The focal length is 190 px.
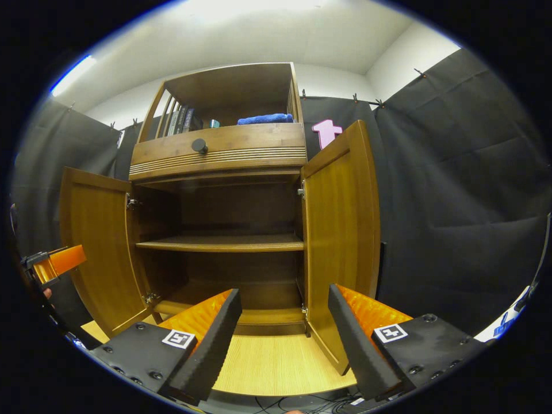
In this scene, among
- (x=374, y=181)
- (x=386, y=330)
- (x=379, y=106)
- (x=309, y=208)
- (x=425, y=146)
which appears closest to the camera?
(x=386, y=330)

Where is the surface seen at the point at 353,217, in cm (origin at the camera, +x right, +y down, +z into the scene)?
(9.5, 1.4, 21.2)

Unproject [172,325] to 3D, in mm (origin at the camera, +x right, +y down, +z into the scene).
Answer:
(-63, 80, 75)

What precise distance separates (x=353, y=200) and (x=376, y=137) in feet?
3.609

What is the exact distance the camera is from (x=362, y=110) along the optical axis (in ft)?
3.369

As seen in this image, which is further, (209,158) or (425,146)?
(425,146)

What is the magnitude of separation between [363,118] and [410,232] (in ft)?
2.880

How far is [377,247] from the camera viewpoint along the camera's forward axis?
0.167m

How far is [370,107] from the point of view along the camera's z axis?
1.025 m

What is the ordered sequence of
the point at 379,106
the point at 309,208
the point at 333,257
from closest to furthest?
the point at 333,257, the point at 309,208, the point at 379,106

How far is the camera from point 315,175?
0.341 meters

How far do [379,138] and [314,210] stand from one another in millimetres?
1035

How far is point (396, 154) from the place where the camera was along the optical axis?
88.7 cm

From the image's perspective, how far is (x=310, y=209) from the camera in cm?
37.0

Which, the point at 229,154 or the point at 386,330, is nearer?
the point at 386,330

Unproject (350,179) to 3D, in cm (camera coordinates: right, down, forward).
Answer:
(9.4, -4.0, 21.6)

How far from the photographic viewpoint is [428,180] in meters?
0.692

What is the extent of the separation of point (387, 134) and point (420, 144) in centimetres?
27.7

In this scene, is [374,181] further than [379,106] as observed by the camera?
No

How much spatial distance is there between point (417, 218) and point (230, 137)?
0.963 meters

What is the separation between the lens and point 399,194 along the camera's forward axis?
2.904ft

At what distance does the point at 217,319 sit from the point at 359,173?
21.0 cm

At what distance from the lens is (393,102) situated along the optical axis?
0.819m
